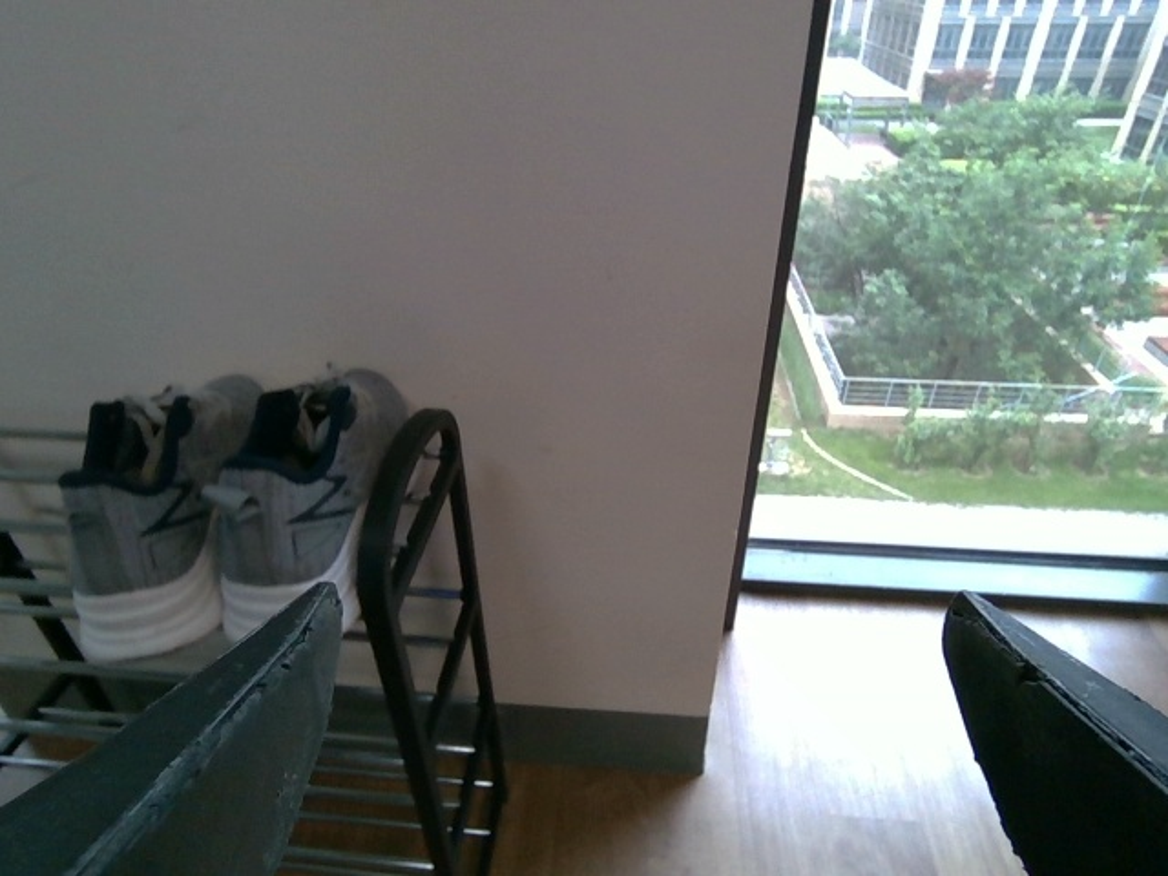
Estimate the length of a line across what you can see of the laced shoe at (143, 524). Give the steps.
Real size: about 17.2 cm
Edge pixels: (120, 659), (168, 389)
Size in pixels = sqrt((168 - 120)^2 + (659 - 389)^2) = 274 px
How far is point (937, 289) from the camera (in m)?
0.867
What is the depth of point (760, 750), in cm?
88.4
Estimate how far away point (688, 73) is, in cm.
42.6
